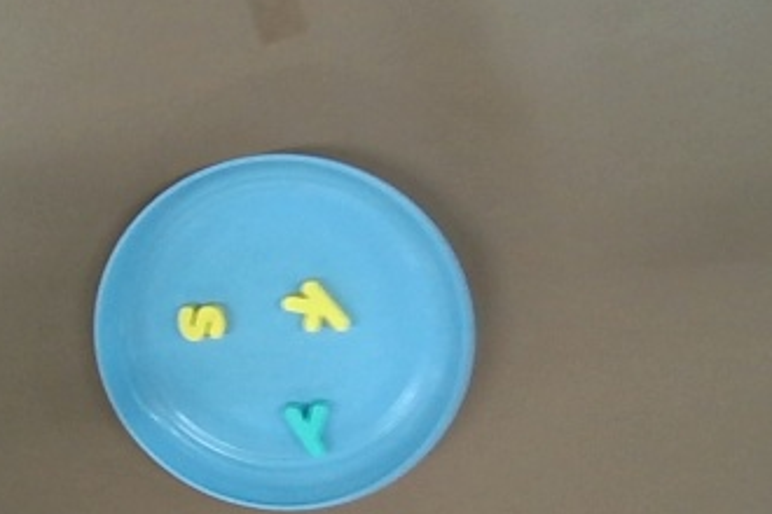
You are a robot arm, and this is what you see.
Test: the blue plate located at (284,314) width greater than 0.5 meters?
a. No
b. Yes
a
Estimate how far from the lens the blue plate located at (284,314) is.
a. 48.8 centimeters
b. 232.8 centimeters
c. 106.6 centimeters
a
